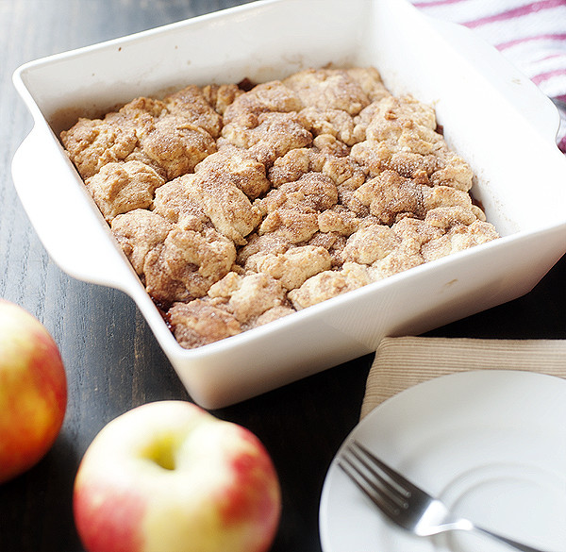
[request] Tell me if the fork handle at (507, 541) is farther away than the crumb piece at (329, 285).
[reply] No.
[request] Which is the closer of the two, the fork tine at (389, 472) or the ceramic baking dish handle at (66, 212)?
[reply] The fork tine.
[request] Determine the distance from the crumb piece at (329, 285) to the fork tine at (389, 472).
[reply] Approx. 9.8 centimetres.
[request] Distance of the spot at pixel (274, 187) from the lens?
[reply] Approx. 55.8 centimetres.
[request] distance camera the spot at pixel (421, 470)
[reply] Approx. 44.9 centimetres.
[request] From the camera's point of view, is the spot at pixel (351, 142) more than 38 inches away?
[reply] No.
